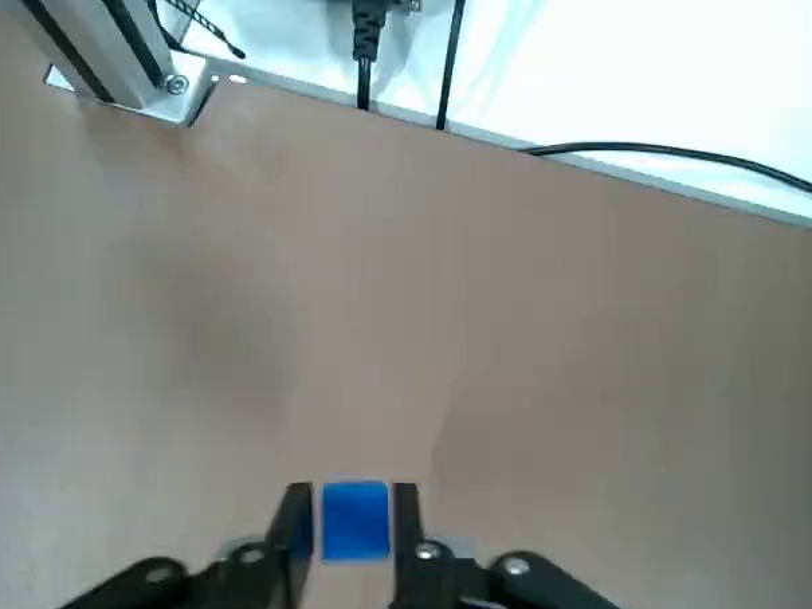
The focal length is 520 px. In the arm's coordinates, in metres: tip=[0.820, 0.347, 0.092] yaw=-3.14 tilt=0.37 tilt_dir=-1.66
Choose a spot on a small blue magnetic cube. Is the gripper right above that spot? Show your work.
Small blue magnetic cube: at (353, 518)
Spot straight below the gripper: (355, 506)
Gap right in the picture ≈ 0.000 m
Gap up in the picture ≈ -0.003 m
Picture right, in the arm's axes = (cos(yaw), sin(yaw)) = (cos(-3.14), sin(-3.14)) = (-1.000, -0.002)
Picture up, in the arm's axes = (-sin(yaw), cos(yaw)) = (0.002, -1.000)
Move = gap right × picture right + gap up × picture up = 0.000 × (-1.000, -0.002) + (-0.003) × (0.002, -1.000) = (0.000, 0.003) m
New position = tip + move = (0.820, 0.347) + (0.000, 0.003) = (0.820, 0.350) m
Length of the move = √(0.000² + 0.003²) = 0.003 m
Lined up (within 0.02 m)? 0.003 < 0.02, so yes
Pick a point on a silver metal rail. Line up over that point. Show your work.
Silver metal rail: at (116, 61)
Spot straight below the gripper: (355, 506)
Gap right in the picture ≈ -0.111 m
Gap up in the picture ≈ 0.188 m
Picture right, in the arm's axes = (cos(yaw), sin(yaw)) = (cos(-3.14), sin(-3.14)) = (-1.000, -0.002)
Picture up, in the arm's axes = (-sin(yaw), cos(yaw)) = (0.002, -1.000)
Move = gap right × picture right + gap up × picture up = -0.111 × (-1.000, -0.002) + 0.188 × (0.002, -1.000) = (0.111, -0.188) m
New position = tip + move = (0.820, 0.347) + (0.111, -0.188) = (0.931, 0.159) m
Length of the move = √(0.111² + (-0.188)²) = 0.218 m
Lined up already (within 0.02 m)? 0.218 ≥ 0.02, so no
